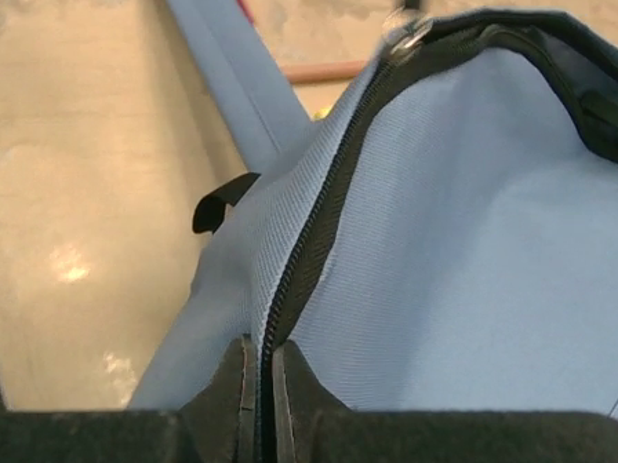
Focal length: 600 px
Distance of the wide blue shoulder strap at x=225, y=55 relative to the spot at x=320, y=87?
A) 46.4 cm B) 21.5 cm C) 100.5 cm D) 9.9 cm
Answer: D
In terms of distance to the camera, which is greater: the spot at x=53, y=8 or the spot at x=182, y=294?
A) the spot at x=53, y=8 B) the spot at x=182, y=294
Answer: A
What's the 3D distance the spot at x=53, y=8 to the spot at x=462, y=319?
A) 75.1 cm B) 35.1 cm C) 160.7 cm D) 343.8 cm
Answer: B
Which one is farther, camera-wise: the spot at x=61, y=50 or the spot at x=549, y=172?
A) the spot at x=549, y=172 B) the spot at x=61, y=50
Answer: B
